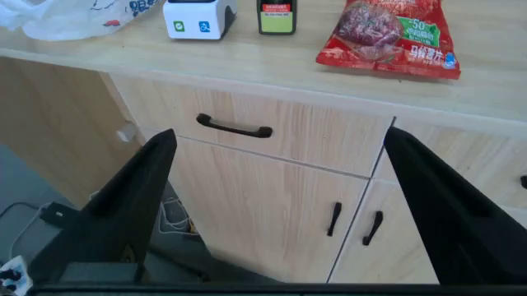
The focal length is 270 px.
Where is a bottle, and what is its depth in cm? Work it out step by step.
Location: (277, 15)
Edges: (258, 17), (295, 17)
Size in pixels = 295 - 258 = 37 px
Physical size: about 5.9 cm
Distance = focal length * physical size / size in pixels = 270 * 5.9 / 37 = 43.1 cm
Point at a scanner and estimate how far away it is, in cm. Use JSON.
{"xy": [199, 16], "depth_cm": 41.5}
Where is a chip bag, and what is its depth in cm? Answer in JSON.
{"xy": [387, 34], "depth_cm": 32.8}
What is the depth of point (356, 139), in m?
0.340
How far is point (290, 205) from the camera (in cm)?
53.2
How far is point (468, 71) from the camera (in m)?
0.339
